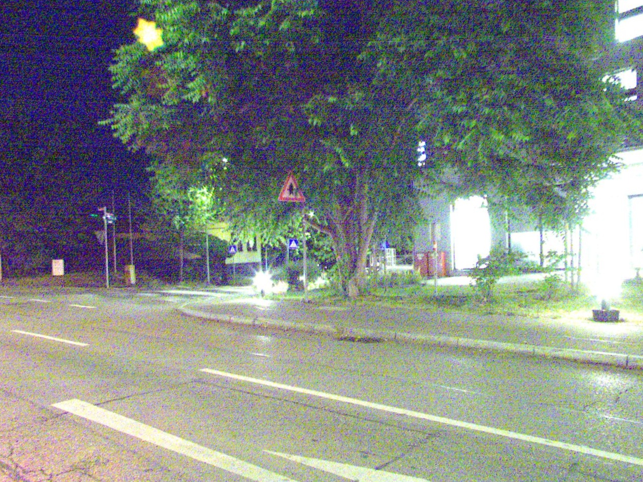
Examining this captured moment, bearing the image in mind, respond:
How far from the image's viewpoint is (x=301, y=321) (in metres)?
9.77

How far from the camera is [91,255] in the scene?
44.5 m

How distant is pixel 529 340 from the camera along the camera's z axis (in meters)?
7.24

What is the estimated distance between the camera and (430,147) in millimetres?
13154

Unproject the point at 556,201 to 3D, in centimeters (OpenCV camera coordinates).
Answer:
(471, -77, 1020)

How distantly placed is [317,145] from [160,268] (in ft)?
102

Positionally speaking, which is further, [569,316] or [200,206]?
[200,206]

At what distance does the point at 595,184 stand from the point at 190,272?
3134cm

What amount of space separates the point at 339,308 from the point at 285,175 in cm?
401

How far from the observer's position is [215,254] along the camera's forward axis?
39.2m

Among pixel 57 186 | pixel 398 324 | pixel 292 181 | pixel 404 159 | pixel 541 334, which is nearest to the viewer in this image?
pixel 541 334

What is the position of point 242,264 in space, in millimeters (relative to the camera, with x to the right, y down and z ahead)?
(-7198, 2125, 45670)

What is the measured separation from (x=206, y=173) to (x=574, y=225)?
26.3 ft

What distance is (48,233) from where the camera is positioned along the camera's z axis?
112ft

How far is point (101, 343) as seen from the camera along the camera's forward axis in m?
8.43

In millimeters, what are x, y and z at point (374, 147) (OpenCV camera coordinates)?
(1064, -1819, 10214)

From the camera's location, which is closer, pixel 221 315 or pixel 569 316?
pixel 569 316

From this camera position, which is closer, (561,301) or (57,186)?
(561,301)

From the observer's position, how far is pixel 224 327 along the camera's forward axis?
10.2 metres

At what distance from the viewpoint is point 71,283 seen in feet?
97.4

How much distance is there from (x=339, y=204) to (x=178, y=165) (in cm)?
418

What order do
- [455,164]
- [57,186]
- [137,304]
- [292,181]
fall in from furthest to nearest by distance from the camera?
[57,186], [137,304], [455,164], [292,181]

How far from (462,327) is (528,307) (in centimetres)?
271
